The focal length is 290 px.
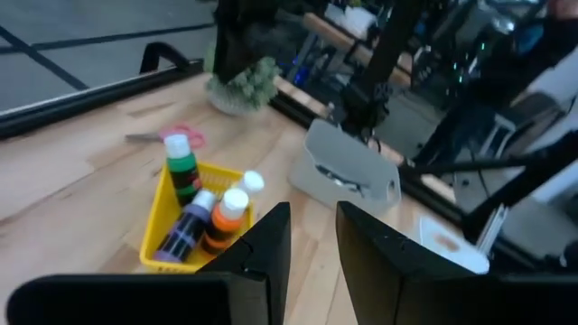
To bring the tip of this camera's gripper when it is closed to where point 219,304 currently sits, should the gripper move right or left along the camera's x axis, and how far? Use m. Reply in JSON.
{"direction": "left", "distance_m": 0.019}

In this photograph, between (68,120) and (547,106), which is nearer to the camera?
(68,120)

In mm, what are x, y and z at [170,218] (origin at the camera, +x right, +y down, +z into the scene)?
(-151, 66, 366)

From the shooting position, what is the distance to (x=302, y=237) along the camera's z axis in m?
0.45

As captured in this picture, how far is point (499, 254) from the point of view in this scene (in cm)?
68.2

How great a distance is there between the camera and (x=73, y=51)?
1940 millimetres

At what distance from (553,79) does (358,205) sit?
4129 mm

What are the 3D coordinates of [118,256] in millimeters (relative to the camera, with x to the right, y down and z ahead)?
(-185, 98, 311)

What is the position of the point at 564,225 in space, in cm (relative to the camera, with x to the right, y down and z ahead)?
(340.4, 74.7, 360.7)

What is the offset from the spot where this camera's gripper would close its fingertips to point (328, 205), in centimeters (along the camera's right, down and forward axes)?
(5.8, 5.4, 42.4)

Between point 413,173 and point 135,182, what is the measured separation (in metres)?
0.57

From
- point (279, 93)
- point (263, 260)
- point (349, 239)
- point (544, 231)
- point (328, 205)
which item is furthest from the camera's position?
point (544, 231)

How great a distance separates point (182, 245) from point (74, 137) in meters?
0.23

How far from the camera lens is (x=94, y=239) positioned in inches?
12.29

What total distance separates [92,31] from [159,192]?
2.57m

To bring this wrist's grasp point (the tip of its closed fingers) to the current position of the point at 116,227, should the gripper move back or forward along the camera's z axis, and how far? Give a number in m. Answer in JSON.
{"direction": "forward", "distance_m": 0.222}

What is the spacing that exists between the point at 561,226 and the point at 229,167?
15.228 feet

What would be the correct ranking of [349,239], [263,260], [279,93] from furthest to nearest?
[279,93]
[349,239]
[263,260]

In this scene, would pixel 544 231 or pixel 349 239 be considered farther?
pixel 544 231

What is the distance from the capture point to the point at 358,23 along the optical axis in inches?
81.86

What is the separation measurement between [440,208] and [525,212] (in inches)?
140.50

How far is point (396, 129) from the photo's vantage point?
341.2cm

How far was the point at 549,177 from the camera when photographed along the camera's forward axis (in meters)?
0.56

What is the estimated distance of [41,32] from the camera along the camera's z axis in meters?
1.94

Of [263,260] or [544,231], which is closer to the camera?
[263,260]

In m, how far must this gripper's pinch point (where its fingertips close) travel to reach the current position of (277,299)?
0.04

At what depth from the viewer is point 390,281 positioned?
6.3 cm
